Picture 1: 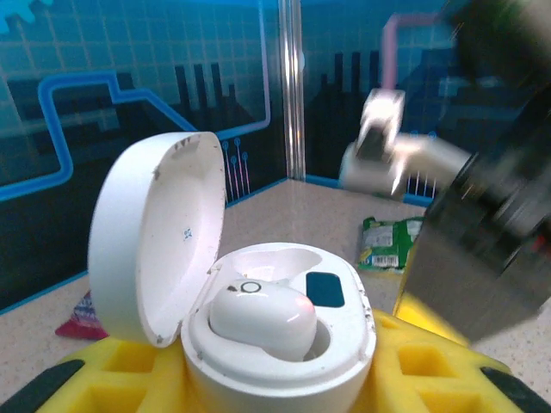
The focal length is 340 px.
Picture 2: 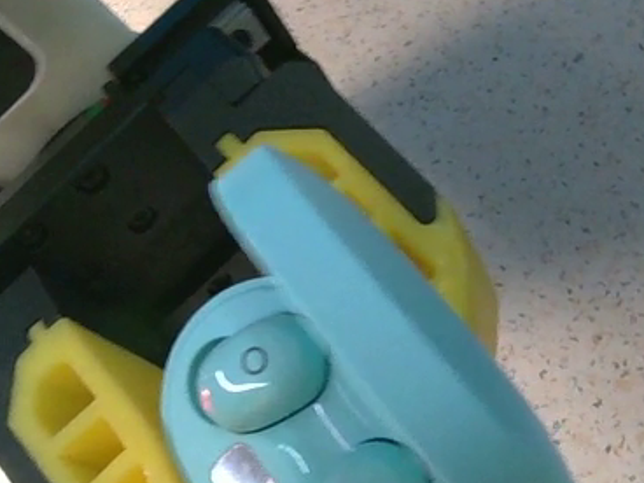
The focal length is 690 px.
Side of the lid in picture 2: right.
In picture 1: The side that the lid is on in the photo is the left.
